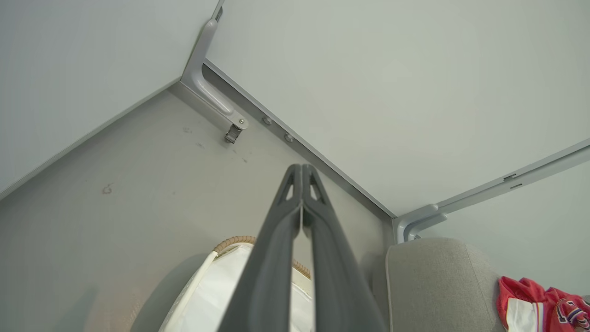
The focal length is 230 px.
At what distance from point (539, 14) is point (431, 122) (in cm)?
31.0

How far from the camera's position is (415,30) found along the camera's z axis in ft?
1.66

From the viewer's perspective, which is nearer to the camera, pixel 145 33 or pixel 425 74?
pixel 145 33

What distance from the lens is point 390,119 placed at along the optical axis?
0.66 m

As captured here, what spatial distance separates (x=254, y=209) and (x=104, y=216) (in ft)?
1.05

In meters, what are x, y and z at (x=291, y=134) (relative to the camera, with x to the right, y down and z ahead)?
(-0.012, -0.083, 0.775)

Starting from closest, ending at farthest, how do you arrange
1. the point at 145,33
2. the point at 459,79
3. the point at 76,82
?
the point at 76,82, the point at 145,33, the point at 459,79

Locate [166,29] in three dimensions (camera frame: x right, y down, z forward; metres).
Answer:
(-0.213, -0.213, 0.363)

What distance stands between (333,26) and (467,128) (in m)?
0.47

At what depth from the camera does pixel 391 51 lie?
547 millimetres

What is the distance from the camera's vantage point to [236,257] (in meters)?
0.40

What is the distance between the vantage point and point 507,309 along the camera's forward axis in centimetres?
43.1

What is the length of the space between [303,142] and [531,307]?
0.69 meters

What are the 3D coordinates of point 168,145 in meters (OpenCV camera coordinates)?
(-0.309, -0.030, 0.543)

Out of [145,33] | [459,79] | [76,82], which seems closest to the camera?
[76,82]

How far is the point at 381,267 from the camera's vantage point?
0.67m

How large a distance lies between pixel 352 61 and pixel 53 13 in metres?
0.55

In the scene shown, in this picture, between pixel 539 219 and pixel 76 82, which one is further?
pixel 539 219

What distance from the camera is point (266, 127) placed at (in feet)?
2.65

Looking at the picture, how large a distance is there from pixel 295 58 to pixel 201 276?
1.790 ft

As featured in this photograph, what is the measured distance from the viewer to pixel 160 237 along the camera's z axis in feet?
1.43

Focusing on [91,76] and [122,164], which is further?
[122,164]

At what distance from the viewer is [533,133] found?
593 mm
